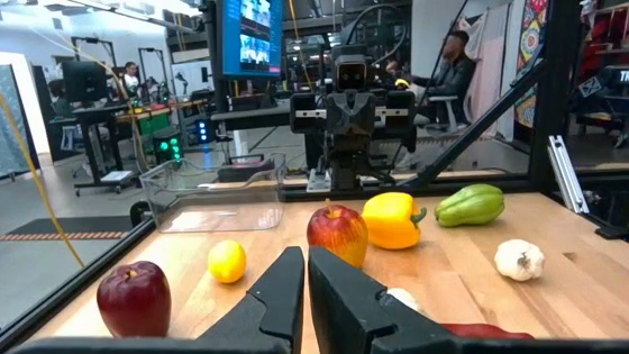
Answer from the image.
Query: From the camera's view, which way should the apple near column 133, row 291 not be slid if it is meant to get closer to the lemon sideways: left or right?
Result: Left.
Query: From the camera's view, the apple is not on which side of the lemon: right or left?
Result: Right.
